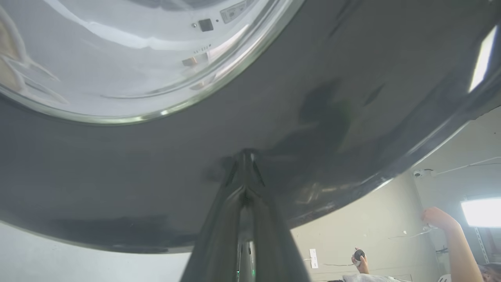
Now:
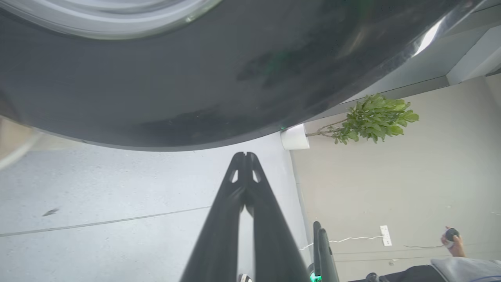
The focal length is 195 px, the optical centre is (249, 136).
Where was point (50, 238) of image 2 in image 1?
out of view
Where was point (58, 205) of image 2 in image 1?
out of view
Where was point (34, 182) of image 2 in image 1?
out of view
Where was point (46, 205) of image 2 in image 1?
out of view
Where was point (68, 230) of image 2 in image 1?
out of view
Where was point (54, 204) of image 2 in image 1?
out of view
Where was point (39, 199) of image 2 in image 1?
out of view
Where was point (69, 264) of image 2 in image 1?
out of view
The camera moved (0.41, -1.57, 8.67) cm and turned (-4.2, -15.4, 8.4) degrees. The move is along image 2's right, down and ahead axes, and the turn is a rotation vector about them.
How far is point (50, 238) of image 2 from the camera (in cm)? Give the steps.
Match in image 1: out of view, so can't triangulate
Depth ~ 40.3 cm
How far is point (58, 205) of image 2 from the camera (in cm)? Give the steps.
Match in image 1: out of view, so can't triangulate
Depth ~ 42.9 cm
